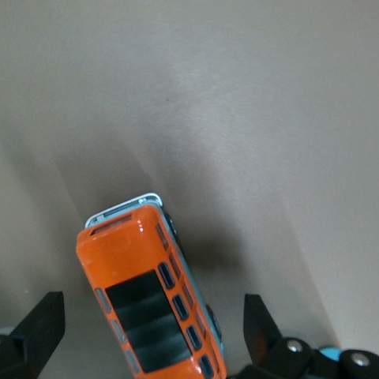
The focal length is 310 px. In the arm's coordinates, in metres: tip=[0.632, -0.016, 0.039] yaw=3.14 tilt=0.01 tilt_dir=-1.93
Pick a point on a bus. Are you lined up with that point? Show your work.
Bus: pixel (135, 268)
Where the gripper would land: (157, 302)
Offset right in the image: about -0.009 m
Offset up in the image: about 0.025 m
Image right, in the arm's axes = (cos(yaw), sin(yaw)) = (cos(3.14), sin(3.14)) = (-1.000, 0.002)
Image up, in the arm's axes = (-sin(yaw), cos(yaw)) = (-0.002, -1.000)
Move = offset right * image right + offset up * image up = -0.009 * (-1.000, 0.002) + 0.025 * (-0.002, -1.000) = (0.009, -0.025) m
Goal = tip + move = (0.632, -0.016) + (0.009, -0.025) = (0.641, -0.041) m
Distance to move = sqrt(0.009^2 + (-0.025)^2) = 0.027 m
Lined up (within 0.02 m)? 0.027 >= 0.02, so no
